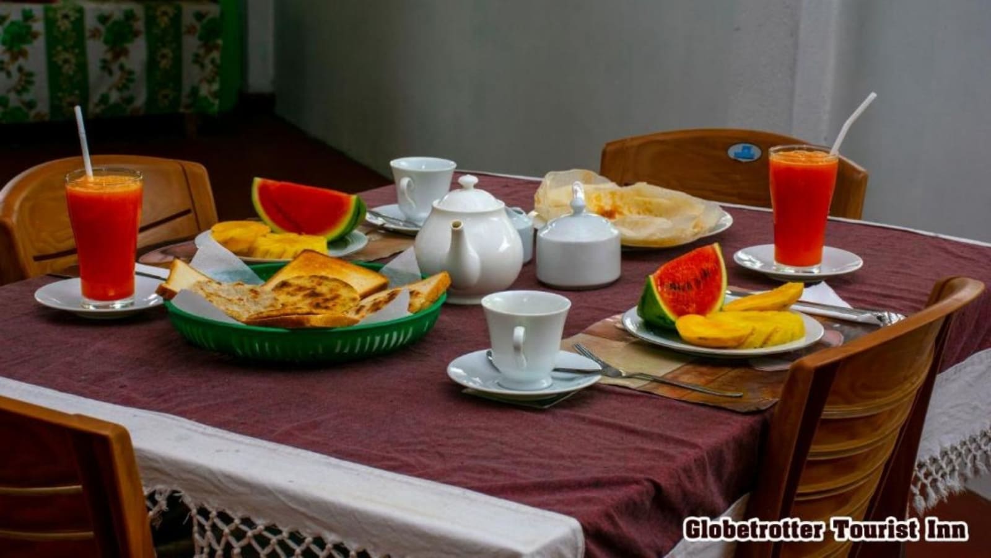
### Tell me the distance from the viewpoint to the placemat at (703, 371). (Unit: metres)
about 1.92 m

### Not the pixel distance, the real one: how far is the white plate at (718, 353) from the green plastic basket at (305, 338), in metres?
about 0.42 m

### Work out how long the white plate at (718, 353) is. (Unit: metres)
about 0.20 m

### Give me the depth of the metal fork at (674, 382). (Unit: metres)
about 1.88 m

### camera to the white plate at (718, 353) distance pls
(Unit: metres)
about 1.93 m

